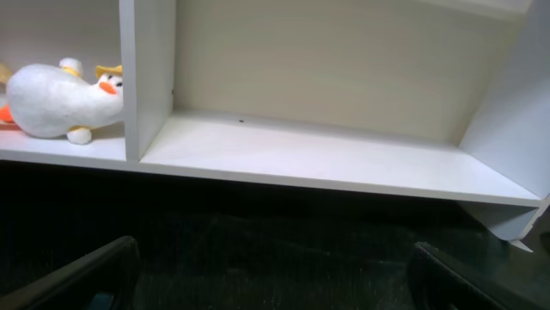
**Question:** How far are you from the white duck at (x=60, y=106)? Measure from the fingertips.
**Answer:** 0.306m

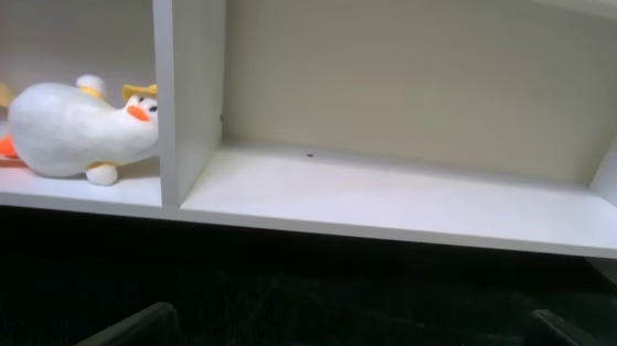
**Question:** How far are you from the white duck at (x=77, y=137)? Measure from the fingertips.
**Answer:** 0.306m

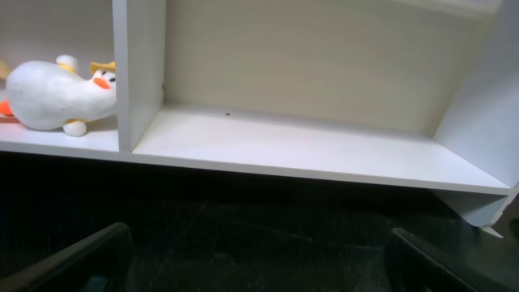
**Question:** How far are you from the white duck at (x=57, y=100)? Measure from the fingertips.
**Answer:** 0.306m

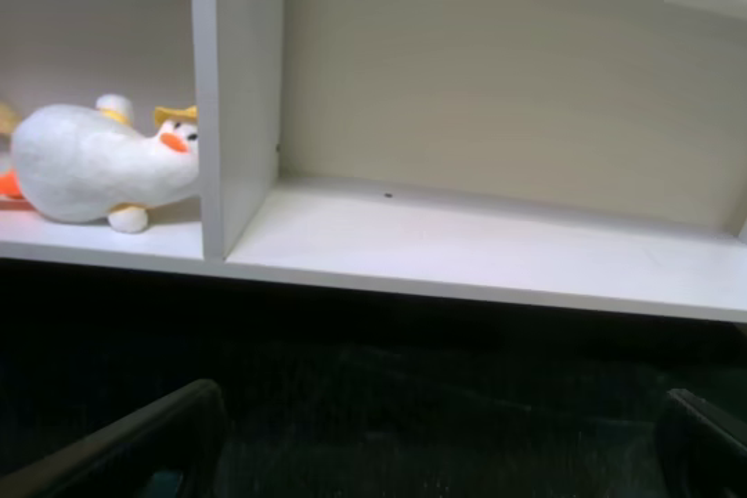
**Question:** How far are you from the white duck at (x=97, y=172)? Measure from the fingertips.
**Answer:** 0.306m

